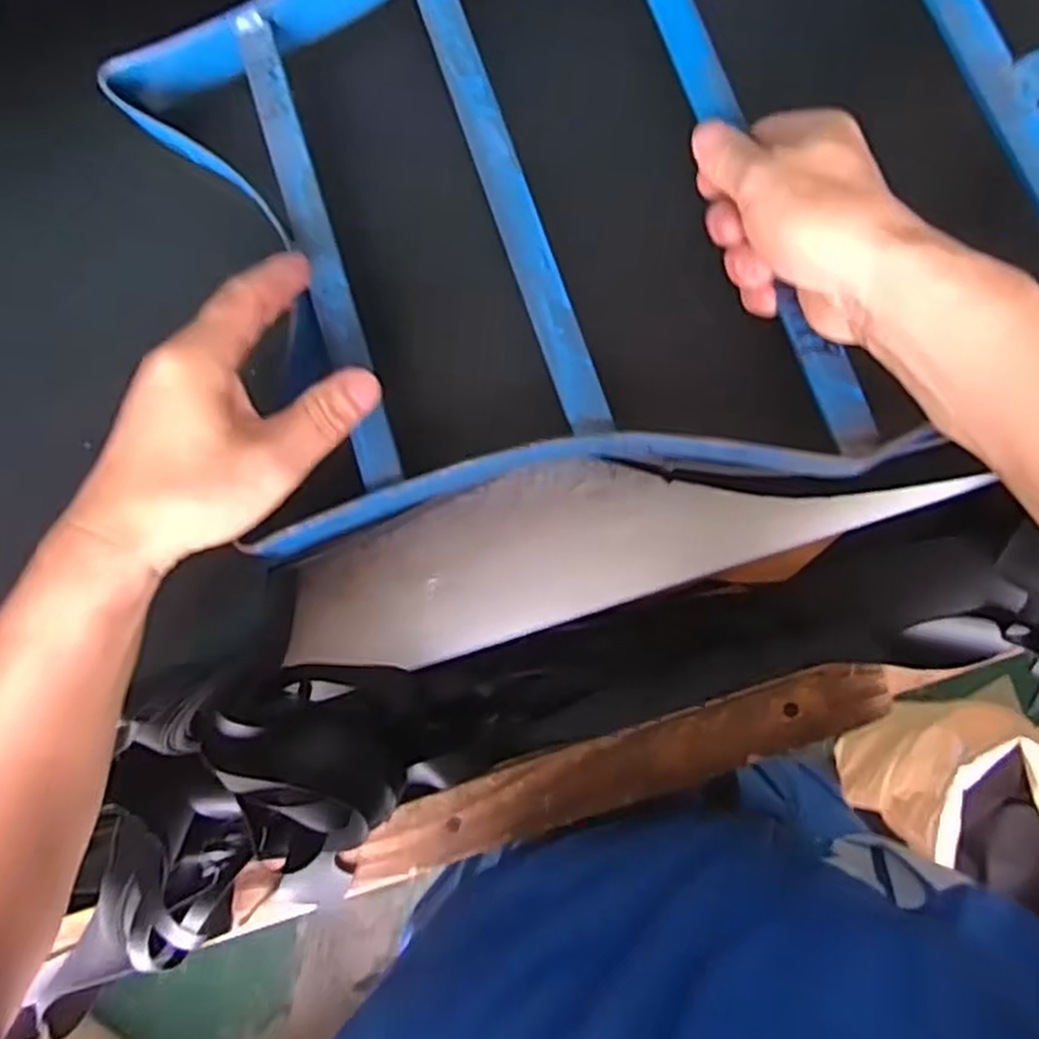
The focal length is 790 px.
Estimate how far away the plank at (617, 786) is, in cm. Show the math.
Opposite edges: (341, 859), (889, 685)
Physical size ≈ 31.1 cm
Size in the image = √((889 - 341)² + (859 - 685)²) = 575 px
Depth = focal length × physical size / size in the image = 790 × 31.1 / 575 = 42.7 cm
